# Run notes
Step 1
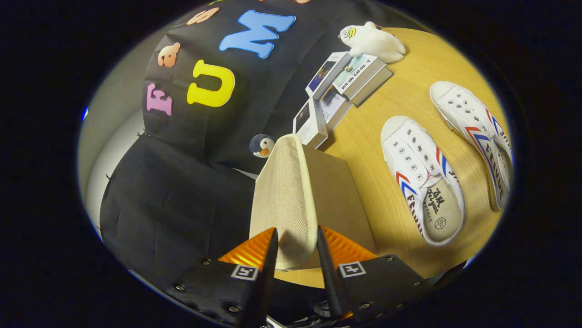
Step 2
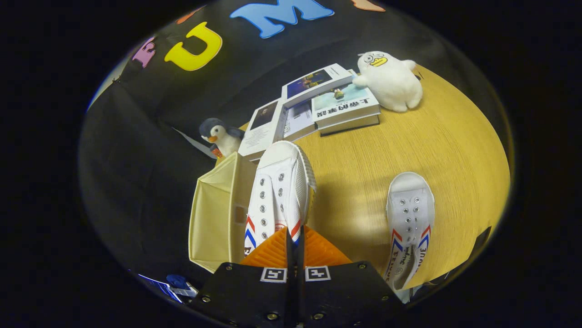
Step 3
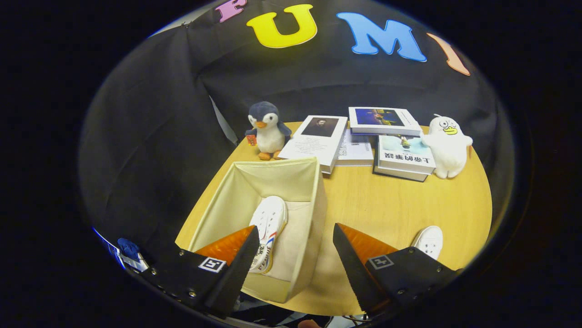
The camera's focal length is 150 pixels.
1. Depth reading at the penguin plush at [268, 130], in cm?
approx. 47.6 centimeters
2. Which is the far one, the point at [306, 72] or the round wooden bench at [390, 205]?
the point at [306, 72]
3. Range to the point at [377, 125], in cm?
approx. 39.3 centimeters
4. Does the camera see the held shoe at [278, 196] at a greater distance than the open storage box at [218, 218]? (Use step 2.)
no
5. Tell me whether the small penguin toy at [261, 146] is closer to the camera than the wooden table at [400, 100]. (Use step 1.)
no
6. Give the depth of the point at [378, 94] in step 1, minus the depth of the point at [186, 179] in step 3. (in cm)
-47.4 centimeters
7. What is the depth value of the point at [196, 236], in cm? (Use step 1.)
approx. 64.7 centimeters
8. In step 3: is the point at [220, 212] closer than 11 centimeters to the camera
no
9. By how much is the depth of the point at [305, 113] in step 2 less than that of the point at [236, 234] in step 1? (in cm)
36.1 centimeters
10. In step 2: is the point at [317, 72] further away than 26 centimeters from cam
yes
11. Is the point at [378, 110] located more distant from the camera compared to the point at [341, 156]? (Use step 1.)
no
